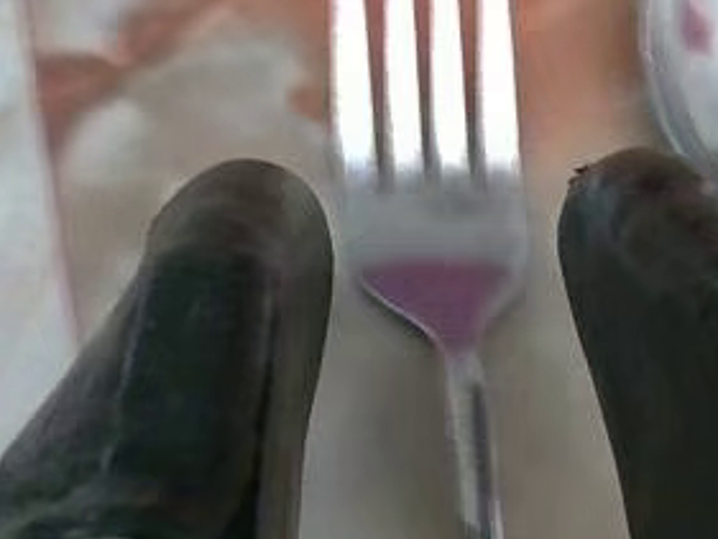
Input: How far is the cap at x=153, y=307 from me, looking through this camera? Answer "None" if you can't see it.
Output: None
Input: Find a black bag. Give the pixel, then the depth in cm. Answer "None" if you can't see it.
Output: None
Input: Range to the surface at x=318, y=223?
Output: ~9.9 centimeters.
